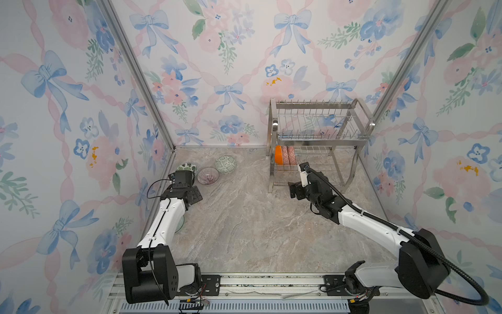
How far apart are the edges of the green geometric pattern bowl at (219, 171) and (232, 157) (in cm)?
10.8
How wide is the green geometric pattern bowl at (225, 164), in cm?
11.3
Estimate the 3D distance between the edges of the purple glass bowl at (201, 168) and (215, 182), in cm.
10.5
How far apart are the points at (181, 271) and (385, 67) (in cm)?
116.2
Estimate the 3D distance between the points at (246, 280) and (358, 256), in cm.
48.1
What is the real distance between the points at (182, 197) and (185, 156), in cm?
65.8
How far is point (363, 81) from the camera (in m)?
0.94
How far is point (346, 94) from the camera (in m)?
1.00
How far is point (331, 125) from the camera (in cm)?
113.5
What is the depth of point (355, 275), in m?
0.64
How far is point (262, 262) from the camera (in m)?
0.81
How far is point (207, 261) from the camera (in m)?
0.81
